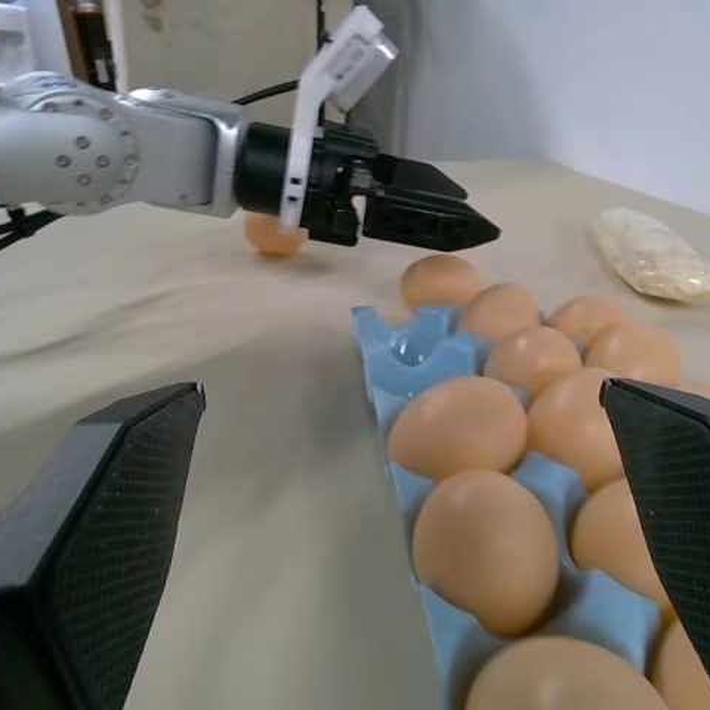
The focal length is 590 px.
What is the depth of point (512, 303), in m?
0.295
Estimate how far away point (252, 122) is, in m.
0.304
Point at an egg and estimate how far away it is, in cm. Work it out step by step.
Pixel: (484, 548)
Opposite edges: (425, 503), (554, 592)
Size in the image = √((554 − 425)² + (592 − 503)²) = 157 px
True size ≈ 4.3 cm
Depth = focal length × true size / size in the image = 590 × 4.3 / 157 = 16.2 cm
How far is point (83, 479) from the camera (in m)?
0.066
